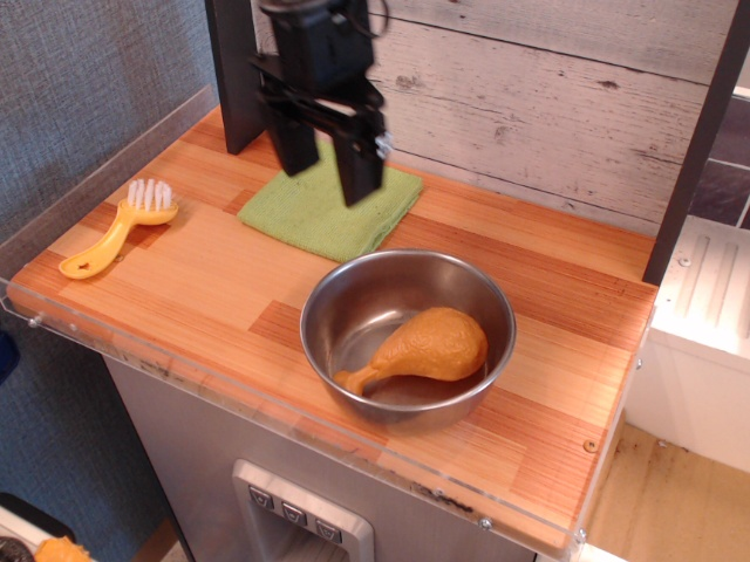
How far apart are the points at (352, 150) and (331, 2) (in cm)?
7.3
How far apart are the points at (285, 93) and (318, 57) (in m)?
0.06
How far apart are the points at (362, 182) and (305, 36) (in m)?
0.09
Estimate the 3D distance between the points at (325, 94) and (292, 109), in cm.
4.5
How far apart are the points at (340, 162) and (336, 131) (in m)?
0.02
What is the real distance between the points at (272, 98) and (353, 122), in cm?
6.6
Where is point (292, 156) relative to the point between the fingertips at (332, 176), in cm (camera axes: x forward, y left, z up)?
0.6, 2.5, 1.3
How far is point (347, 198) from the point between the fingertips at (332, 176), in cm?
3.1
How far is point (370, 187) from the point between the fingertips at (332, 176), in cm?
3.2
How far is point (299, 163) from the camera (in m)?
0.44
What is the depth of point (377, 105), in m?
0.36
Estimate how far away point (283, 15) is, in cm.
34.8
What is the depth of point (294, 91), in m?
0.38
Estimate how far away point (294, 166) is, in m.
0.44
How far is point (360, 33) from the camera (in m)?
0.38
